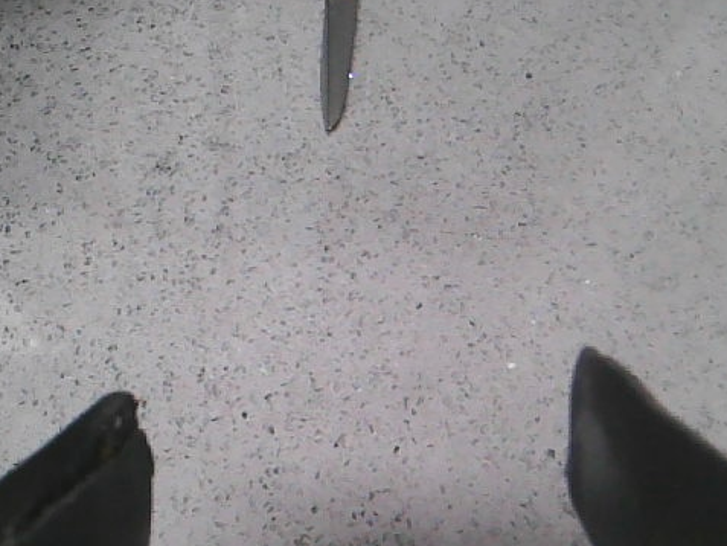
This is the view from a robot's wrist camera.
[request] In this picture, how far from the camera is pixel <253, 354>? Report lengths in centimetres. Number only.
[reply] 26.0
[request] Which one is farther, camera-wise: pixel <19, 343> or pixel <598, 51>?
[reply] pixel <598, 51>
[request] What's the camera's distance to pixel <535, 52>? Report lengths in centimetres. Number only.
[reply] 34.7
